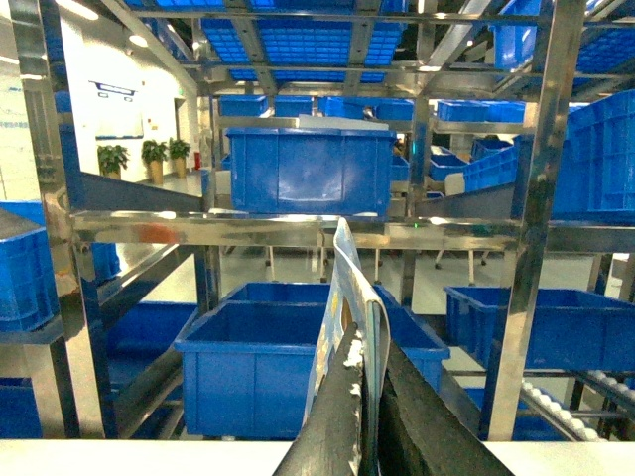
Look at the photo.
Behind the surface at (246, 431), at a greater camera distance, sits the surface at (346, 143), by 11 cm.
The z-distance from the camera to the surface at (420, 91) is 113 cm.
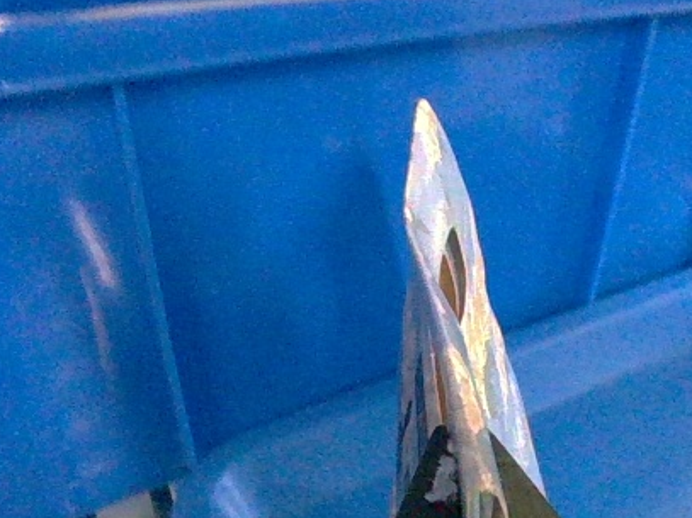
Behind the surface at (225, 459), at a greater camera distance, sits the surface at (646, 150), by 4 cm.
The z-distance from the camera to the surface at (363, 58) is 21 cm.
